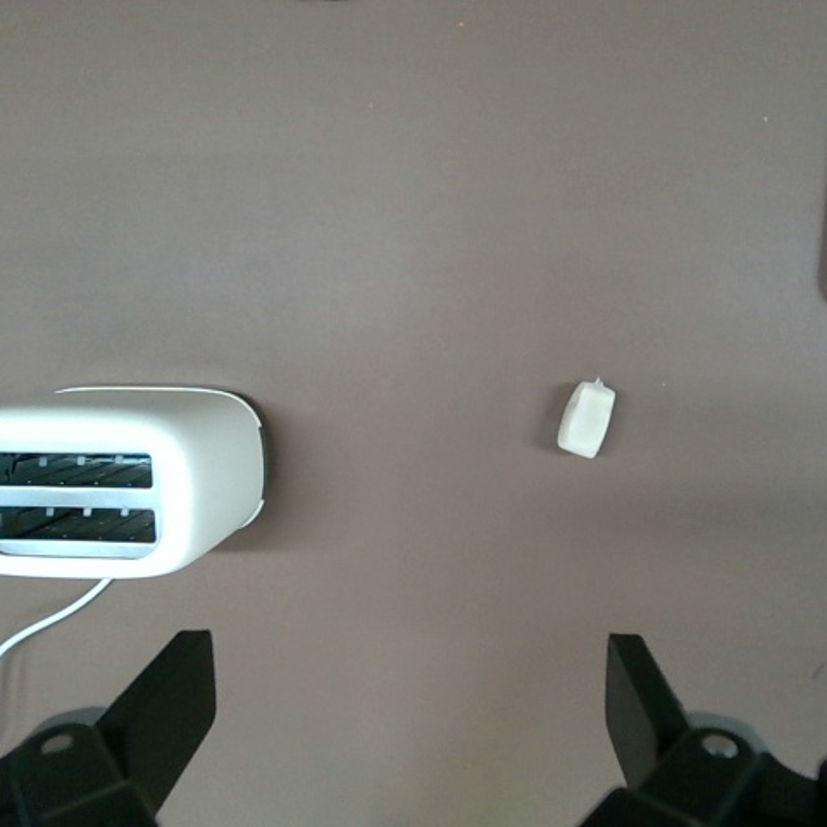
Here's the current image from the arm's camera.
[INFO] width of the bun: 39 mm.
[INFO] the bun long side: 68 mm.
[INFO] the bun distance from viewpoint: 586 mm.
